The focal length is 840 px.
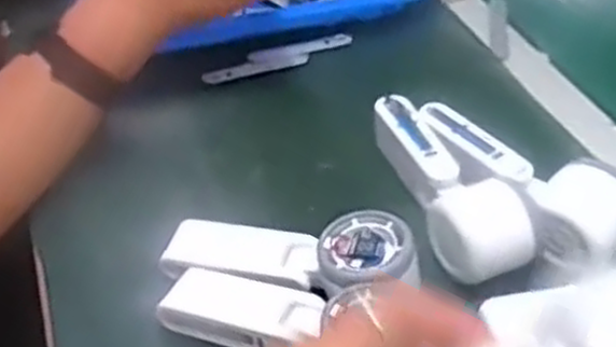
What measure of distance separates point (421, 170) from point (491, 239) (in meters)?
0.08

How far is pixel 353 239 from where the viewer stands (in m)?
0.52

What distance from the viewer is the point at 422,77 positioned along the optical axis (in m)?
0.72

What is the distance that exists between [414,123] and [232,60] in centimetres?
20.2

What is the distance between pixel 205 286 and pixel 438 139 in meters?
0.19

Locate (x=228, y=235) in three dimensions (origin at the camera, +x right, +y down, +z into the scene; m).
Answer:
(-0.053, 0.041, 0.560)

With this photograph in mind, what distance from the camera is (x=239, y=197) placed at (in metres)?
0.60

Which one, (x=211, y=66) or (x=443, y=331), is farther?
(x=211, y=66)

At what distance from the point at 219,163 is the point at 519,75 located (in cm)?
26.7

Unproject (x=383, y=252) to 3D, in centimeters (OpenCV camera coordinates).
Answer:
(4.5, 4.7, 51.1)

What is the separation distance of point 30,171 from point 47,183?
0.02 m

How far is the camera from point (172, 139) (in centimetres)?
64.9

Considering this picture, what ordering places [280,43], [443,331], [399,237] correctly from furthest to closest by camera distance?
[280,43]
[399,237]
[443,331]

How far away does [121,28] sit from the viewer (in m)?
0.60

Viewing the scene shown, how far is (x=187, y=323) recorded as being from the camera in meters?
0.52

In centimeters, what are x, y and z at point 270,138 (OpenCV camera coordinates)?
(-2.9, -2.7, 65.3)

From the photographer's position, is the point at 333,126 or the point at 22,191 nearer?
the point at 22,191

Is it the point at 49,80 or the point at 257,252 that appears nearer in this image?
the point at 257,252

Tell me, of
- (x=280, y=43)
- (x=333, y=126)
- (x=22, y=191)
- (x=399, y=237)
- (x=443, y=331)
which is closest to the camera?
(x=443, y=331)

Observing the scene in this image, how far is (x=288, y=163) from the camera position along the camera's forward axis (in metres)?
0.63

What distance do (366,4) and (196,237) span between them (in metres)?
0.31

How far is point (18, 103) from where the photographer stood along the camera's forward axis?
23.16 inches

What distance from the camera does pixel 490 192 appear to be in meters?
0.54
